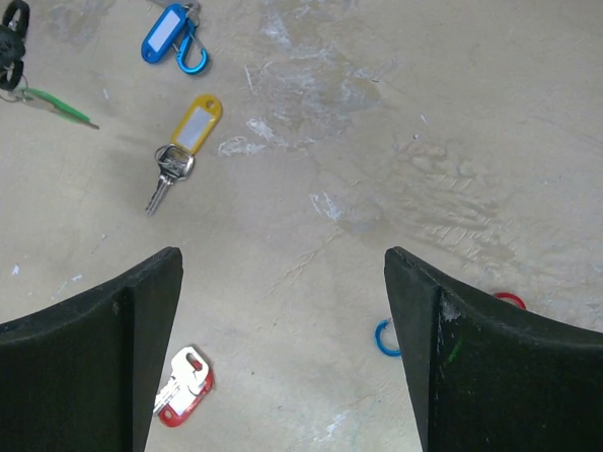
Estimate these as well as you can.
Query: Reading the picture upward from its lower edge, which comes last, the yellow-tagged key @ (x=203, y=115) or the blue carabiner @ (x=190, y=35)?
Result: The blue carabiner.
Query: Which side edge of the image is the yellow-tagged key @ (x=203, y=115) close to, left or right?
Result: Left.
